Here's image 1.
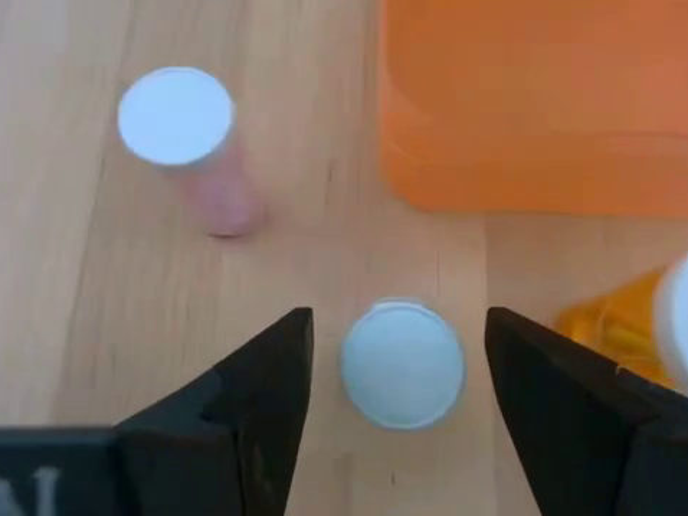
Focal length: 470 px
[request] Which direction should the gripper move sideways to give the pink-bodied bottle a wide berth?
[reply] Right
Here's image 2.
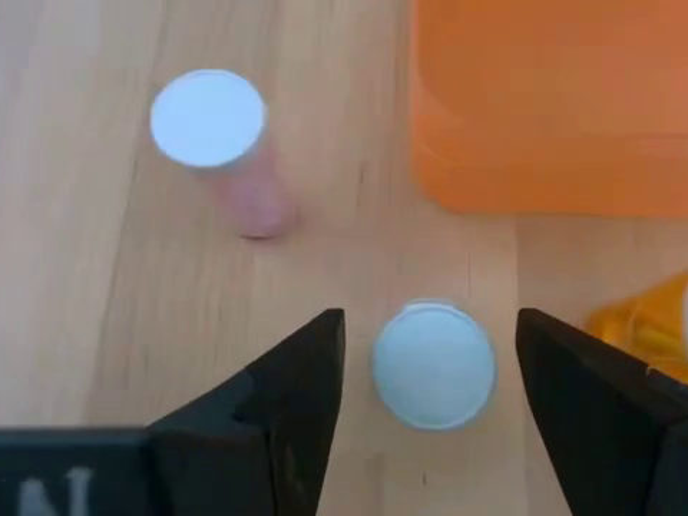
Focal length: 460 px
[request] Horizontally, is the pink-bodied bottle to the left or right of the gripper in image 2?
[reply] Left
